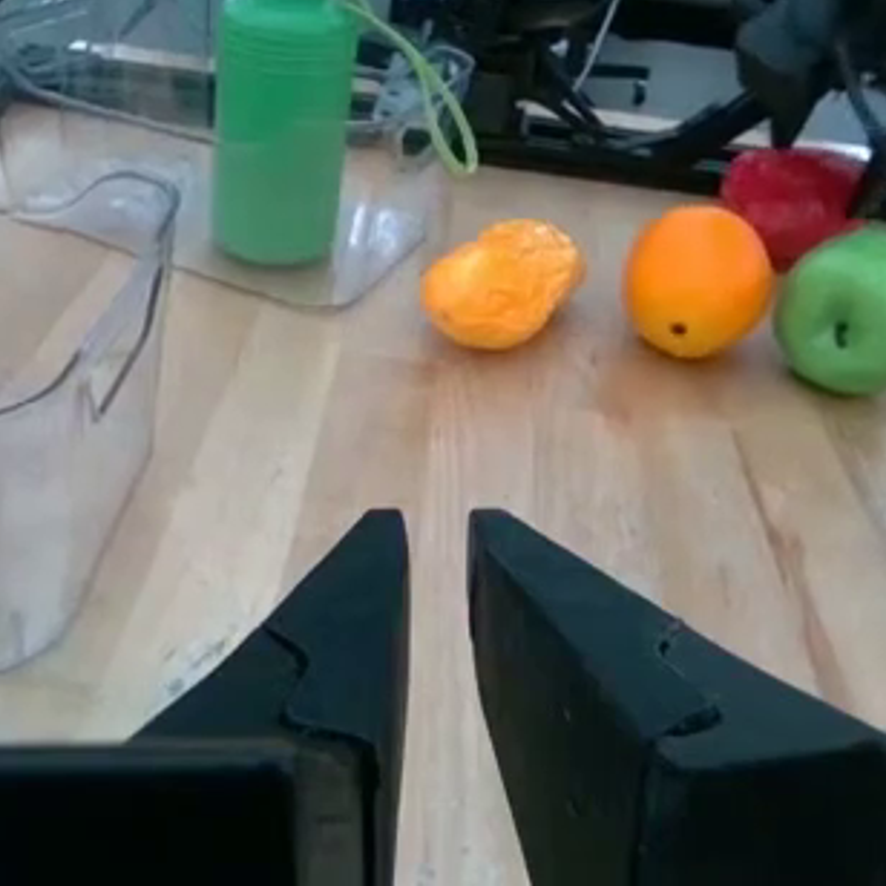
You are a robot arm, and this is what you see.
- Ignore everything else; how wide is the orange at (700,271)? No need to be exact. Reply in plain English.
- Somewhere near 69 mm.
- Give me the range from the camera to the orange at (700,271). No need to be exact. Reply in plain English.
- Roughly 443 mm.
- Camera distance of the green apple? No need to be exact. Reply in plain English.
- The camera is 426 mm from the green apple.
